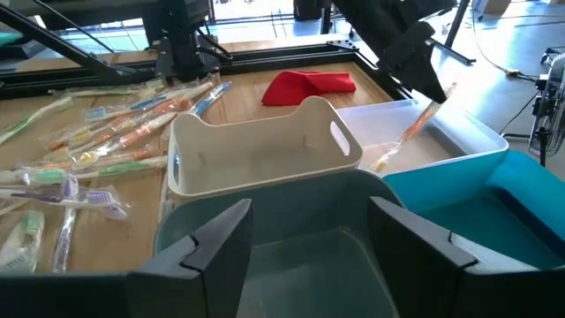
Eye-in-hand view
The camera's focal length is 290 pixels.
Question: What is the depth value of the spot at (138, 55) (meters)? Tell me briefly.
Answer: The camera is separated from the spot at (138, 55) by 0.64 meters.

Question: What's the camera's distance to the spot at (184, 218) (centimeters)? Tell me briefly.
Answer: In camera coordinates, the spot at (184, 218) has a depth of 24 centimeters.

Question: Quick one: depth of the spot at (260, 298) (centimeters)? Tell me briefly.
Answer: The spot at (260, 298) is at a depth of 26 centimeters.

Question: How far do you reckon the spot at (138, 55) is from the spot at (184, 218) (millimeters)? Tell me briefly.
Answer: The distance of the spot at (138, 55) from the spot at (184, 218) is about 550 millimeters.

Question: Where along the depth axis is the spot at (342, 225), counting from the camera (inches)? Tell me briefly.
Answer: The spot at (342, 225) appears at a camera distance of 12 inches.

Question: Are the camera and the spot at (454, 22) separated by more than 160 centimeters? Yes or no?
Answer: yes

